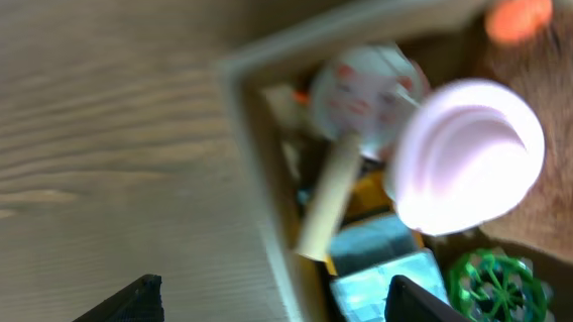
**Question:** Is the brown plush still farther away than 5.2 cm along the line the tool tip is pointing?
**Answer:** Yes.

**Question:** Measure how far the brown plush sits above or below the gripper's centerline in the wrist view. Use a full sentence.
**Answer:** In the tool frame, the up-or-down offset from the tool line to the brown plush is 5.5 cm up.

**Question:** Determine whether the brown plush is positioned to the right of the gripper in the frame.
**Answer:** Yes.

